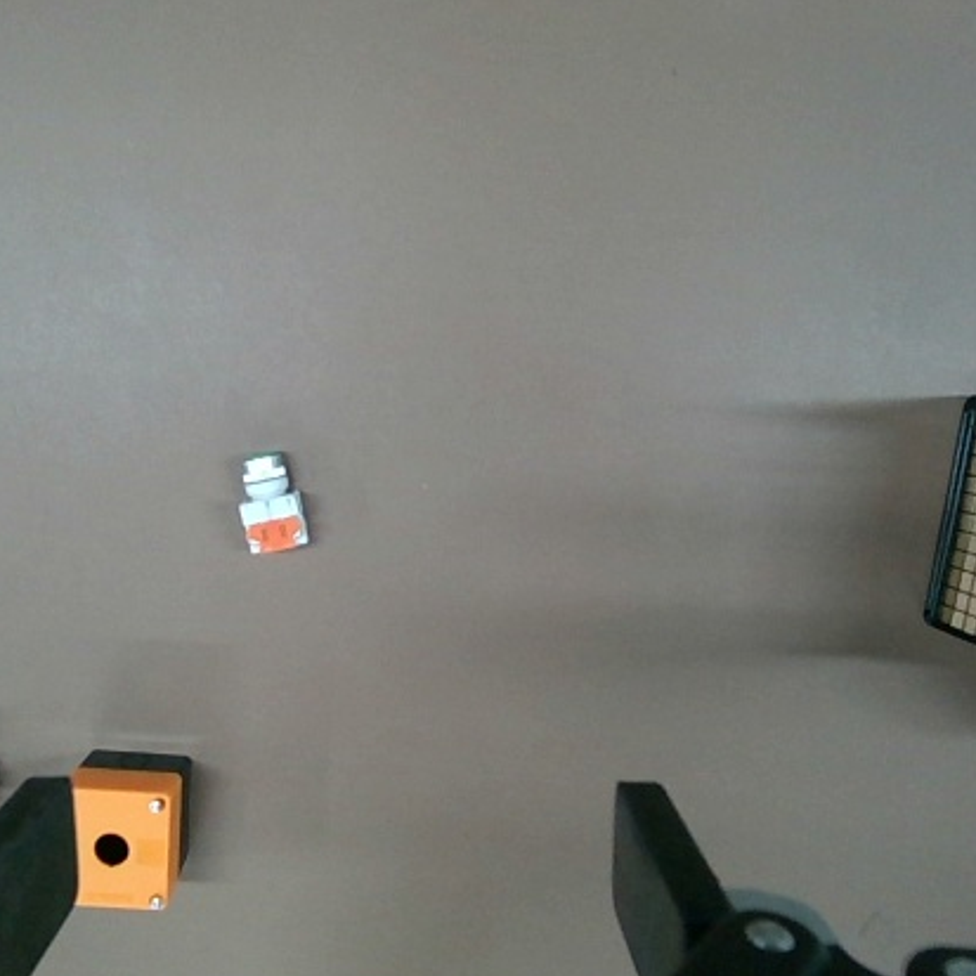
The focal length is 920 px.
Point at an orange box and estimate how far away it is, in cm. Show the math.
Position in the image: (128, 795)
Endpoints: (124, 908), (131, 755)
Apparent size = √((131 − 124)² + (908 − 755)²) = 153 px
Actual size ≈ 9.5 cm
Depth = focal length × actual size / apparent size = 920 × 9.5 / 153 = 57.1 cm
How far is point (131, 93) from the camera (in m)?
0.582
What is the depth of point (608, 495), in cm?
61.3
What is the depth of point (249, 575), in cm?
61.5
